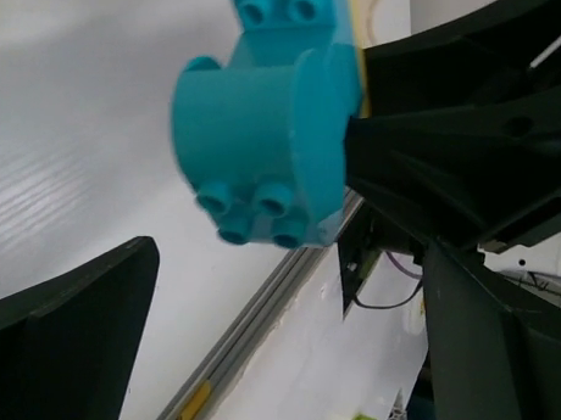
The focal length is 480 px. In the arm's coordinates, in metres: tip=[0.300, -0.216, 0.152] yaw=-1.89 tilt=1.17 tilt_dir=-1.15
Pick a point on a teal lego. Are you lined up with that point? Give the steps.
Teal lego: at (260, 123)
Going straight down, the gripper lands at: (12, 199)
Offset right in the image ≈ -0.028 m, after correcting for the viewing angle (in raw pixels, the point is right of the landing spot)
Offset up in the image ≈ 0.041 m
Image right, in the arm's axes = (cos(yaw), sin(yaw)) = (cos(-1.89), sin(-1.89)) = (-0.314, -0.949)
Image up, in the arm's axes = (-sin(yaw), cos(yaw)) = (0.949, -0.314)
Move = offset right × image right + offset up × image up = -0.028 × (-0.314, -0.949) + 0.041 × (0.949, -0.314) = (0.048, 0.014) m
Goal = tip + move = (0.300, -0.216) + (0.048, 0.014) = (0.348, -0.202) m
Length of the move = √(0.048² + 0.014²) = 0.050 m
Lined up (within 0.02 m)? 0.050 ≥ 0.02, so no
